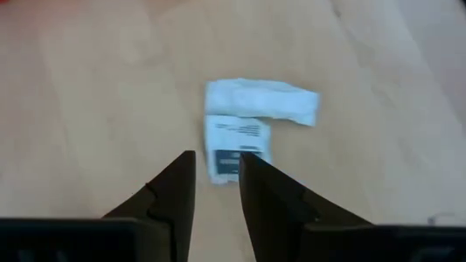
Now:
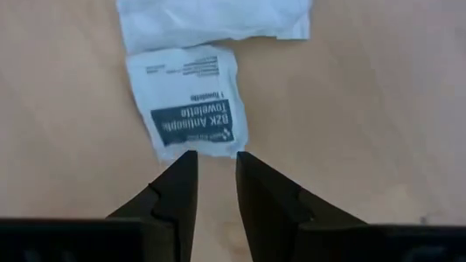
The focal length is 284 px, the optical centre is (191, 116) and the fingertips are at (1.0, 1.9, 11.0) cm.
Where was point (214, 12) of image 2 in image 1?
[262, 101]
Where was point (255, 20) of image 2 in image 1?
[285, 110]
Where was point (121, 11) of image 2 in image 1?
[208, 90]
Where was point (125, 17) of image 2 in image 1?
[210, 94]
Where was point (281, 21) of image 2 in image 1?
[299, 113]
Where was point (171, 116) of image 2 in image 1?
[227, 155]
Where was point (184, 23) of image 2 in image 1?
[243, 103]
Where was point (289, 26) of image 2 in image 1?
[303, 117]
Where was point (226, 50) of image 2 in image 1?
[265, 123]
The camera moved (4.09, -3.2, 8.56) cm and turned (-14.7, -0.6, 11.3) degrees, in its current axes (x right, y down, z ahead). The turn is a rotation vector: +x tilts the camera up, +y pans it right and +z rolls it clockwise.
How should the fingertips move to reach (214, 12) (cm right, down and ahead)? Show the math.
Same point in image 1: (262, 101)
Lens distortion: small
With the camera's turn undone = (262, 101) rotated by (14.7, 0.6, -11.3) degrees = (257, 10)
Disparity in x = 257 - 214 = 43 px
Pixels from centre = 257 - 191 = 66 px
Depth = (focal length * move right - pixels from centre * move ahead) / disparity = (284 * 4.09 - 66 * 8.56) / 43 = (1161.56 - 564.96) / 43 = 596.6 / 43 = 13.9 cm
Right of the camera = (x - centre x) * depth / focal length = (214 - 191) * 13.9 / 284 = 1.1 cm
Down from the camera = (y - centre y) * depth / focal length = (12 - 116) * 13.9 / 284 = -5.1 cm
Offset = (right, down, depth) - fingertips = (1.1, -5.1, 13.9) - (1.0, 1.9, 11.0) = (0.1, -7.0, 2.9) cm
Between the fingers? no
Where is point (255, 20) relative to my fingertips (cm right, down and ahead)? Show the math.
Same point in image 1: (285, 110)
Lens distortion: small
With the camera's turn undone = (285, 110) rotated by (14.7, 0.6, -11.3) degrees = (282, 15)
Disparity in x = 282 - 255 = 27 px
Pixels from centre = 282 - 191 = 91 px
Depth = (focal length * move right - pixels from centre * move ahead) / disparity = (284 * 4.09 - 91 * 8.56) / 27 = (1161.56 - 778.96) / 27 = 382.6 / 27 = 14.2 cm
Right of the camera = (x - centre x) * depth / focal length = (255 - 191) * 14.2 / 284 = 3.2 cm
Down from the camera = (y - centre y) * depth / focal length = (20 - 116) * 14.2 / 284 = -4.8 cm
Offset = (right, down, depth) - fingertips = (3.2, -4.8, 14.2) - (1.0, 1.9, 11.0) = (2.2, -6.7, 3.2) cm
Between the fingers? no
